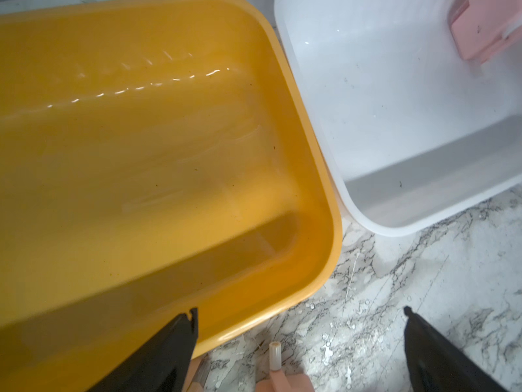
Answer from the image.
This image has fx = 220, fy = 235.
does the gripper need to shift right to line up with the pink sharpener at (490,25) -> yes
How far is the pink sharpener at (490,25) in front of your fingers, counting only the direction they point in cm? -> The pink sharpener at (490,25) is 25 centimetres ahead.
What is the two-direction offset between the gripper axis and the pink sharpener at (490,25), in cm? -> It's 23 centimetres to the right and 14 centimetres up.
